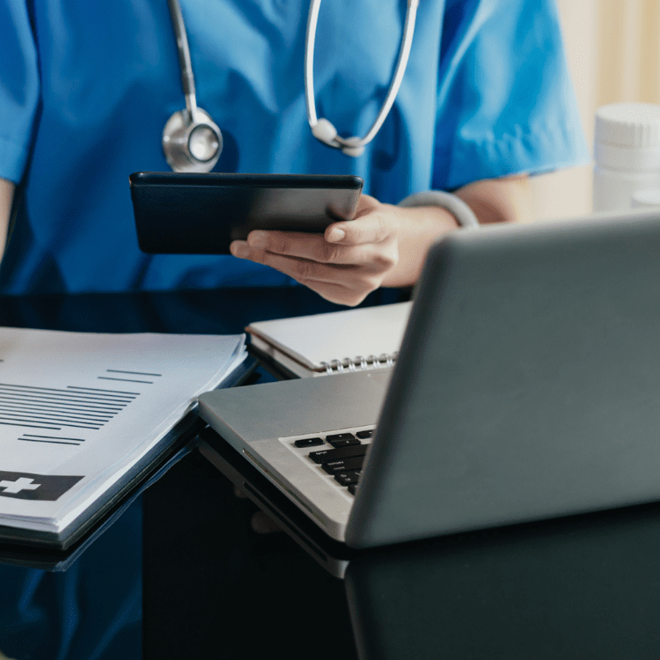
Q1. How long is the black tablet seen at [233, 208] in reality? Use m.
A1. 0.157

